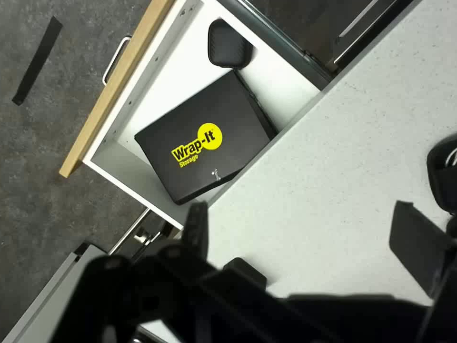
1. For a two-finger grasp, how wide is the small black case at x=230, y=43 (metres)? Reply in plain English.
A grasp on the small black case at x=230, y=43 requires a jaw opening of about 0.081 m.
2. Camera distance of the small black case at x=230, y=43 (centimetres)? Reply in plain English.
From the lens, the small black case at x=230, y=43 is about 57.3 cm away.
